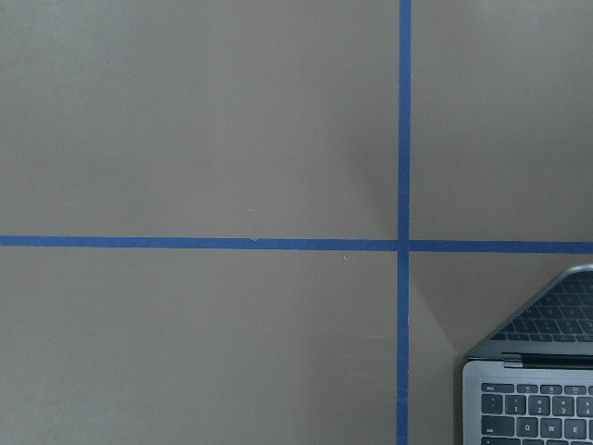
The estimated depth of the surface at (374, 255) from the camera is 38.5 cm.
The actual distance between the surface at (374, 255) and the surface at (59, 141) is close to 32.3 cm.
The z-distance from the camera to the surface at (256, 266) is 39.8 cm.
